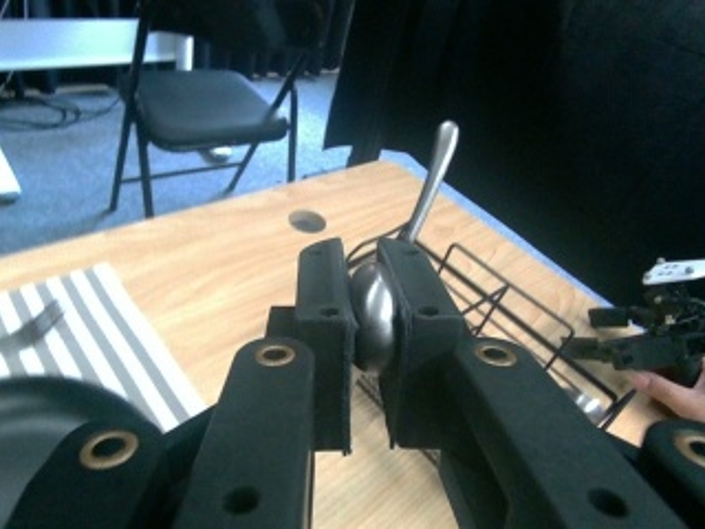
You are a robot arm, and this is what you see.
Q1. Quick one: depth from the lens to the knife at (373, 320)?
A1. 8.7 centimeters.

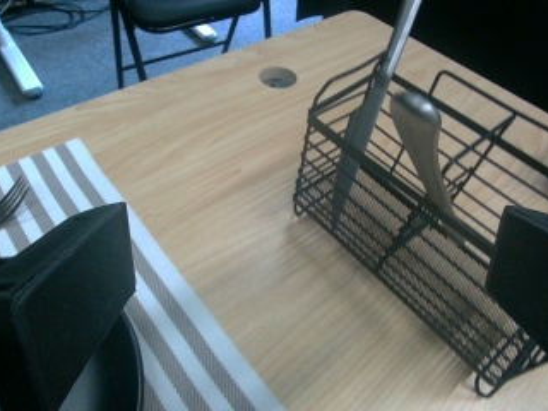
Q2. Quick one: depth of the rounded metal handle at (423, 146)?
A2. 12.9 centimeters.

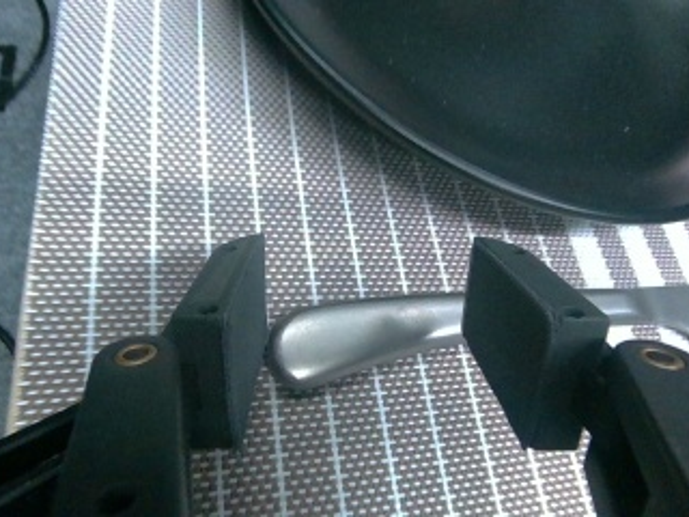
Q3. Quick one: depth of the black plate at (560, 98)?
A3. 17.4 centimeters.

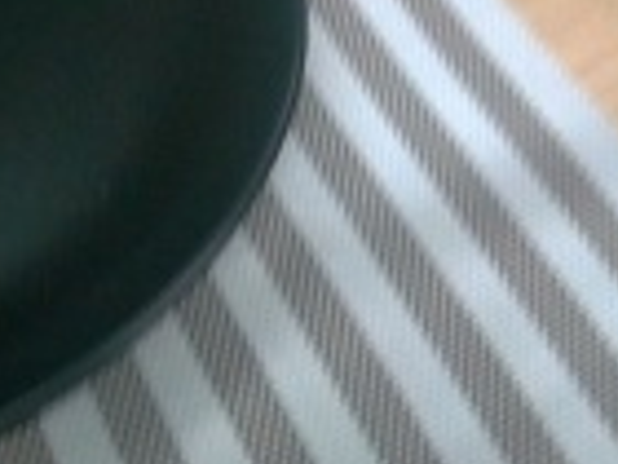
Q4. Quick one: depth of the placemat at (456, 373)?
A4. 20.9 centimeters.

